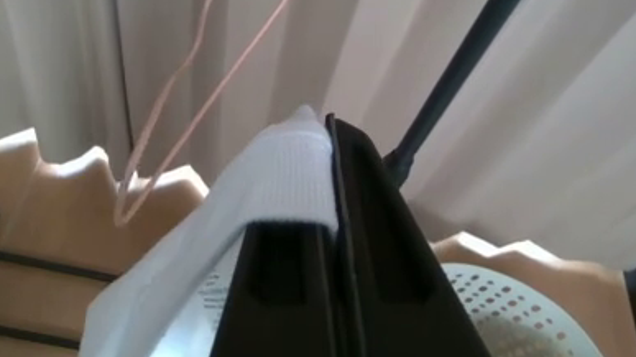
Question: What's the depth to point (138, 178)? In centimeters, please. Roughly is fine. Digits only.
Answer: 136

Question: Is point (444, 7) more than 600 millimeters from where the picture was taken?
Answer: Yes.

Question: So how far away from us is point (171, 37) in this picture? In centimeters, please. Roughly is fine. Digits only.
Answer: 98

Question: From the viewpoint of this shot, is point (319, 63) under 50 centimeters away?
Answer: No.

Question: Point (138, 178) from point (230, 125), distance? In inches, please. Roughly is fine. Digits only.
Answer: 14

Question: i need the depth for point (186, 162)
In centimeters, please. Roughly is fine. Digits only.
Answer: 136

